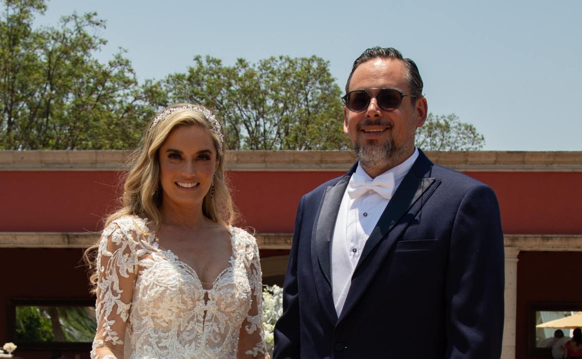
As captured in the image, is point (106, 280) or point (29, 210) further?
point (29, 210)

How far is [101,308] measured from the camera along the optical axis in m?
2.77

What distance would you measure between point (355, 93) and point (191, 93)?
23.5 metres

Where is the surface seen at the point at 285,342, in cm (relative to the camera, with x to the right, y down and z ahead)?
(-2, 54, 247)

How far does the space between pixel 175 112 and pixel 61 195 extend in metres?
8.76

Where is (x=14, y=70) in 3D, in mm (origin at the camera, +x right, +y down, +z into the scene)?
(-8159, -3213, 22050)

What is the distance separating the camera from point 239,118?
26.0 metres

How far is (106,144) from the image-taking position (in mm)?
22947

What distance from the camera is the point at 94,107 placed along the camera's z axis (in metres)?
22.9

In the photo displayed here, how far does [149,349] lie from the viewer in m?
2.78

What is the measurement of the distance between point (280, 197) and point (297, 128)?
47.9 ft

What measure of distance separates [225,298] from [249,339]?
0.78 ft

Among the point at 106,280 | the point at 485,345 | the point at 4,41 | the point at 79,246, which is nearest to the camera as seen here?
the point at 485,345

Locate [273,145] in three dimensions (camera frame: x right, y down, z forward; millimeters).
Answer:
(-596, -1174, 26125)

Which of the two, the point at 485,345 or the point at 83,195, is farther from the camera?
the point at 83,195

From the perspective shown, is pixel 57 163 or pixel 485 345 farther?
pixel 57 163

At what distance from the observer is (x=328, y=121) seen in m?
24.7

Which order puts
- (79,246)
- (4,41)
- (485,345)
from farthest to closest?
(4,41) > (79,246) > (485,345)

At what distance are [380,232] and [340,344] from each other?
0.36 m

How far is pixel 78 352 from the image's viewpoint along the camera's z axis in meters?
13.6

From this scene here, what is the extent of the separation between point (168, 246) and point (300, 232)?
23.3 inches

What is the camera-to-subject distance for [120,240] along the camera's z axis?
2809mm

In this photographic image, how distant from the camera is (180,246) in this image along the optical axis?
9.67ft
